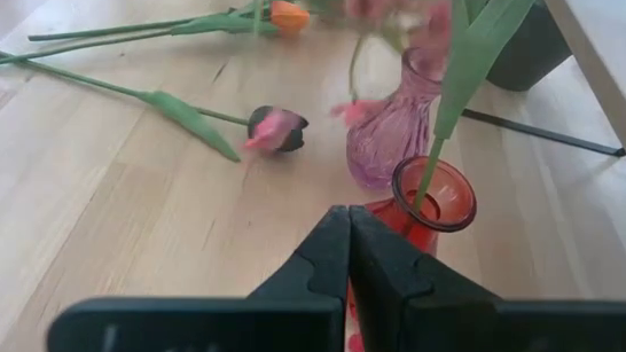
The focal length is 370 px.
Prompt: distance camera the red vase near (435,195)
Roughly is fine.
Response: 0.19 meters

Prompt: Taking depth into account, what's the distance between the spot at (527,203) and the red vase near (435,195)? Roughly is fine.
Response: 0.19 meters

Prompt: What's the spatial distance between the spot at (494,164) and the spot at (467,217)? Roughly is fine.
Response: 0.21 meters

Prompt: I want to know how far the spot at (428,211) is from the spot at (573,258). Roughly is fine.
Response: 0.20 meters

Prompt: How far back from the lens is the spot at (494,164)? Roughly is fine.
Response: 0.35 meters

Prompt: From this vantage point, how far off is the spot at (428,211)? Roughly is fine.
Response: 0.19 meters

